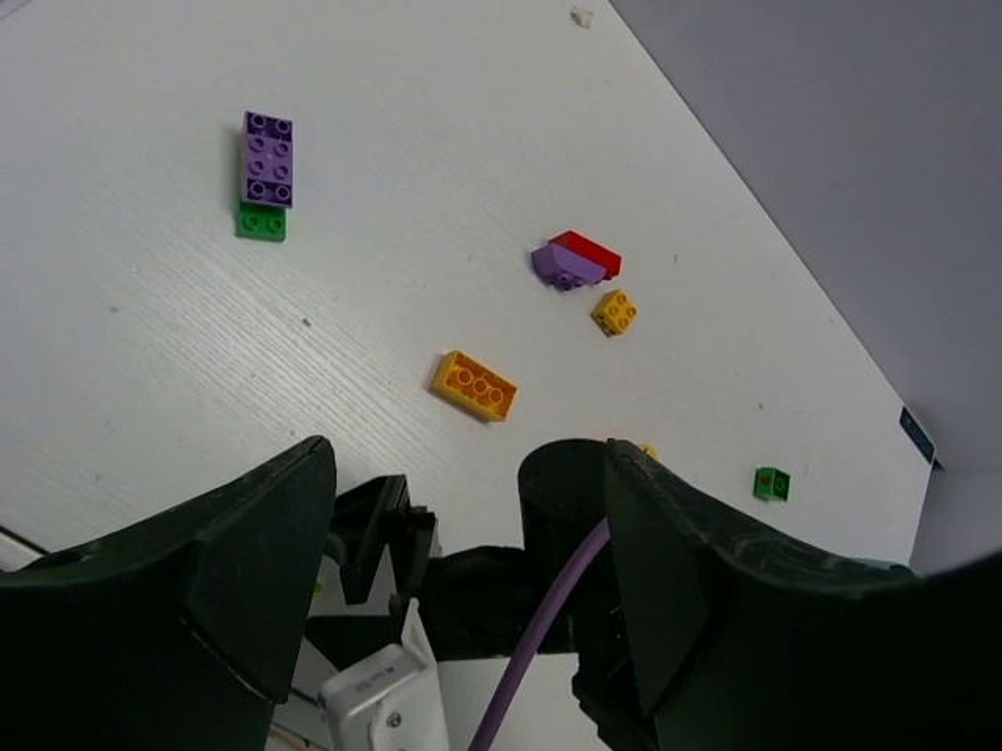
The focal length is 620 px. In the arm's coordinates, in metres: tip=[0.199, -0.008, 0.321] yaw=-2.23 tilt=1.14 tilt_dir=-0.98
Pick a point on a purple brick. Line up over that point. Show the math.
Purple brick: at (558, 266)
Going straight down, the gripper lands at: (218, 467)
Error right in the image ≈ 0.260 m
Error up in the image ≈ 0.177 m
Image right, in the arm's axes = (cos(yaw), sin(yaw)) = (cos(-2.23), sin(-2.23)) = (-0.612, -0.790)
Image up, in the arm's axes = (-sin(yaw), cos(yaw)) = (0.790, -0.612)
Move = error right × image right + error up × image up = 0.260 × (-0.612, -0.790) + 0.177 × (0.790, -0.612) = (-0.019, -0.314) m
Goal = tip + move = (0.199, -0.008) + (-0.019, -0.314) = (0.180, -0.322) m
Distance to move = √((-0.019)² + (-0.314)²) = 0.315 m
Already lined up (within 0.02 m)? 0.315 ≥ 0.02, so no
